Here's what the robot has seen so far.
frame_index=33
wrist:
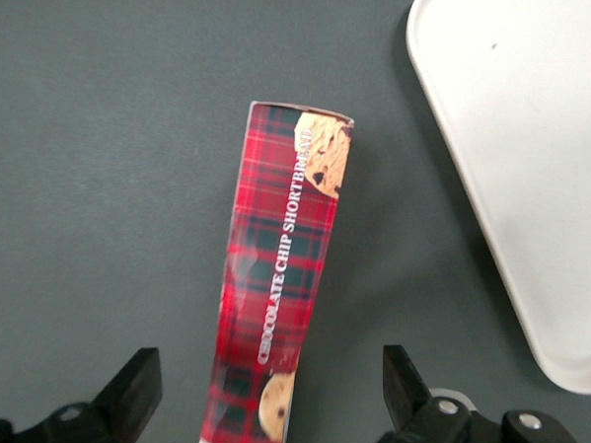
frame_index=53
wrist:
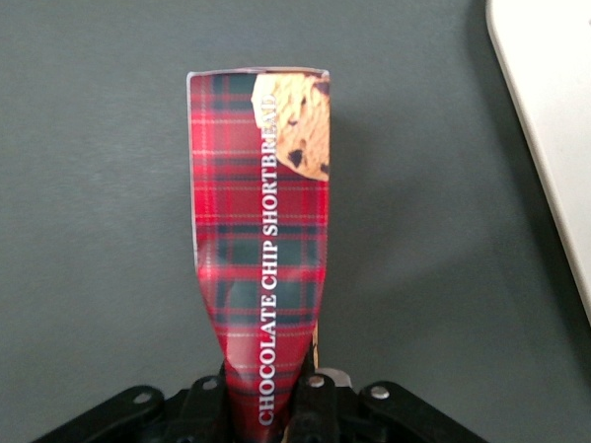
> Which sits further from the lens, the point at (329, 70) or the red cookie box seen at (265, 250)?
The point at (329, 70).
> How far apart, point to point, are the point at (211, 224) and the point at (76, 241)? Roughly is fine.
Roughly 13 centimetres.
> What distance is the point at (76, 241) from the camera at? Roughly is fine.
Roughly 20 centimetres.
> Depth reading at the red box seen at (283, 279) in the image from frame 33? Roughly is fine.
Roughly 15 centimetres.
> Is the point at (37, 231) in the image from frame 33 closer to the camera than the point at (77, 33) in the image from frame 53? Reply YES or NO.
NO.
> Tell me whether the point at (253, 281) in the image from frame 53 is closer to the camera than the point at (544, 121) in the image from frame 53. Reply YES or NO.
YES.
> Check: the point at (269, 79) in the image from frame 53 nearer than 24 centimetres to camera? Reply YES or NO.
YES.
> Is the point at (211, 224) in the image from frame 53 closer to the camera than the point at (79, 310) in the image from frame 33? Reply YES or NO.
YES.
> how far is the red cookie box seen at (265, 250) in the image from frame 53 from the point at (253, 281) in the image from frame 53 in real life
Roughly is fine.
Roughly 1 centimetre.
